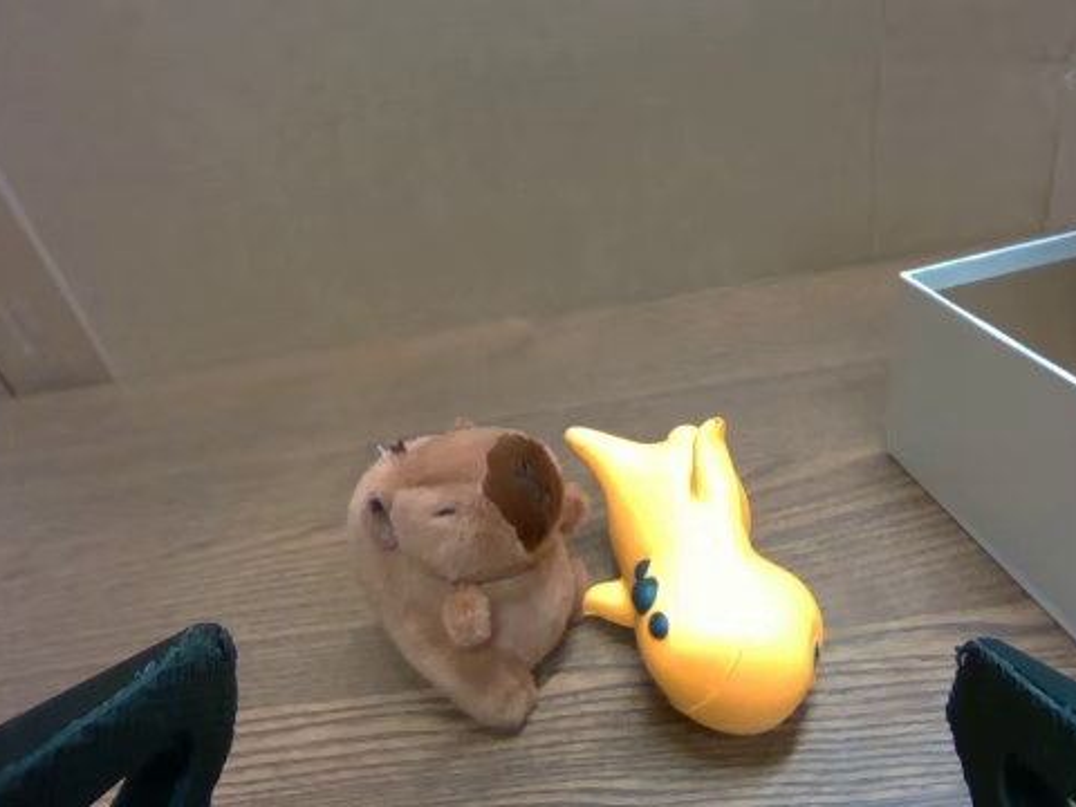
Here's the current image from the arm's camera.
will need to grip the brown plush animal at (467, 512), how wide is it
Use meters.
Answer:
It's about 0.101 meters across.
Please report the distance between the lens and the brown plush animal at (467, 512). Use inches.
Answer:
The camera is 9.7 inches from the brown plush animal at (467, 512).
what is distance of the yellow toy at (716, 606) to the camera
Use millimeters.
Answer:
That's 238 millimeters.
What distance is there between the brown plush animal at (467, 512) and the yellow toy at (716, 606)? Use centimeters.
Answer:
My estimate is 8.8 centimeters.
